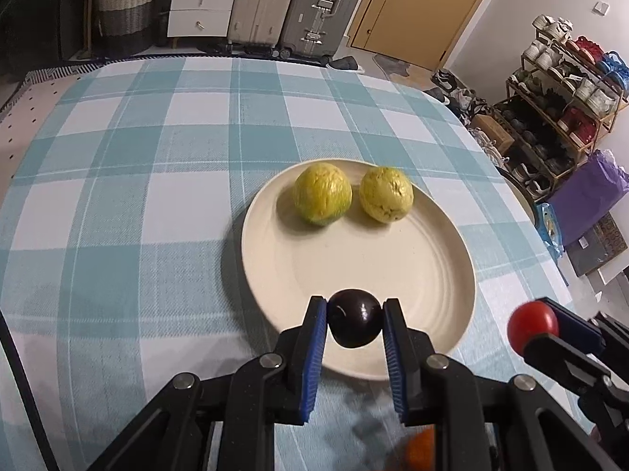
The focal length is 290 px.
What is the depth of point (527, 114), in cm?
148.4
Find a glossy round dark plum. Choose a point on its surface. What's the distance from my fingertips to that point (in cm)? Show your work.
Where the fingertips would meet: at (354, 306), depth ≈ 13.1 cm
Glossy round dark plum: at (355, 313), depth ≈ 11.8 cm
Ahead = object depth - fingertip depth = 11.8 - 13.1 = -1.3 cm
Right of the fingertips ≈ 0.1 cm
Down from the fingertips ≈ 0.0 cm
Distance = √(ahead² + right² + down²) = √((-1.3)² + 0.1² + 0.0²) = 1.3 cm
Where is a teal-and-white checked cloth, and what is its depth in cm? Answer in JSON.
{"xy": [115, 274], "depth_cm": 15.5}
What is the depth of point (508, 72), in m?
1.730
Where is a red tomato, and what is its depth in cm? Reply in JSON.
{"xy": [533, 319], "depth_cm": 12.2}
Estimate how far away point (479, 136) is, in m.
1.420
